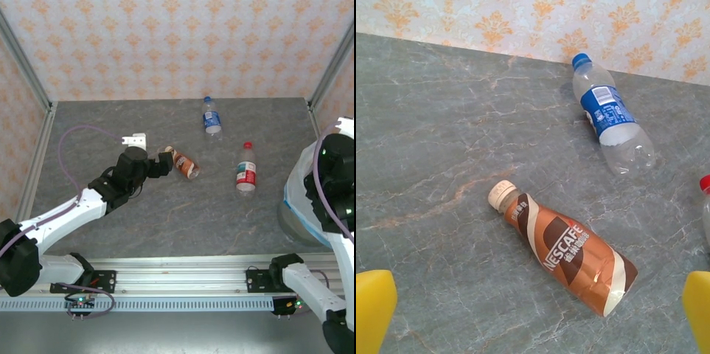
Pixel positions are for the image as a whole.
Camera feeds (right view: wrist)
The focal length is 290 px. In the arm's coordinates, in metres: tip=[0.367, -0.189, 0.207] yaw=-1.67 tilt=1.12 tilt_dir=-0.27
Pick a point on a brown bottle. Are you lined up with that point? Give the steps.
Brown bottle: pixel (565, 254)
Going straight down, the gripper lands at: (465, 350)
Gap right in the picture: about 0.072 m
Gap up in the picture: about 0.073 m
Picture right, in the arm's axes = (cos(yaw), sin(yaw)) = (cos(-1.67), sin(-1.67)) = (-0.099, -0.995)
Picture up, in the arm's axes = (-sin(yaw), cos(yaw)) = (0.995, -0.099)
Move = gap right * picture right + gap up * picture up = 0.072 * (-0.099, -0.995) + 0.073 * (0.995, -0.099) = (0.066, -0.079) m
Goal = tip + move = (0.367, -0.189) + (0.066, -0.079) = (0.433, -0.268) m
Distance to move = sqrt(0.066^2 + (-0.079)^2) = 0.103 m
Lined up (within 0.02 m)? 0.103 >= 0.02, so no
